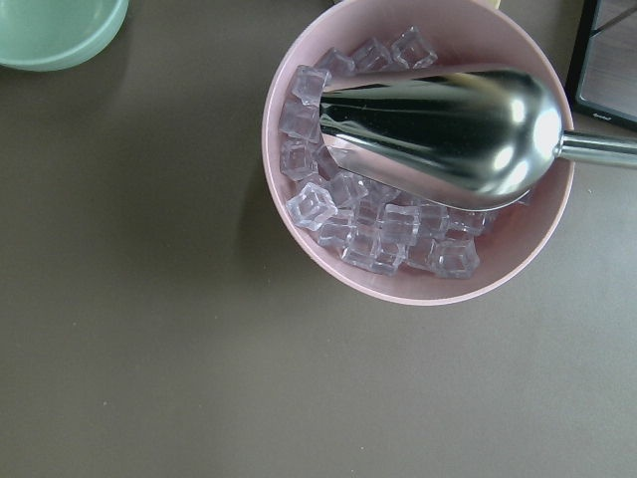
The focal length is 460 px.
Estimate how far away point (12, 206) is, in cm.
34.4
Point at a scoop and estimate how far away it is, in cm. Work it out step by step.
Location: (465, 138)
Endpoints: (474, 66), (482, 209)
Size in the image = sqrt((482 - 474)**2 + (209 - 66)**2) = 143 px
Physical size ~ 8.9 cm
Depth = focal length * physical size / size in the image = 460 * 8.9 / 143 = 28.6 cm
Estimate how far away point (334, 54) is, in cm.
31.4
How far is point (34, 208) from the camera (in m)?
0.346
